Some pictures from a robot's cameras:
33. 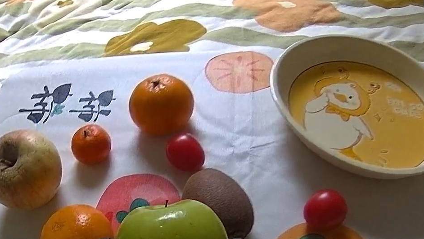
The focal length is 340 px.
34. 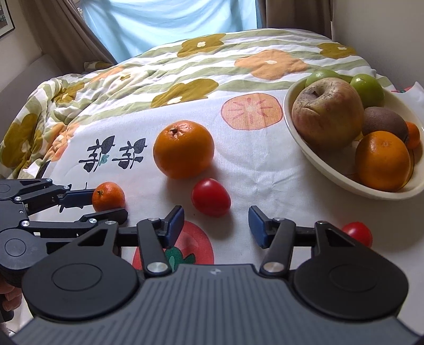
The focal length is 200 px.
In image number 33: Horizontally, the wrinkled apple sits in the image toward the left.
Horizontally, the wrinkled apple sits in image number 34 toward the right.
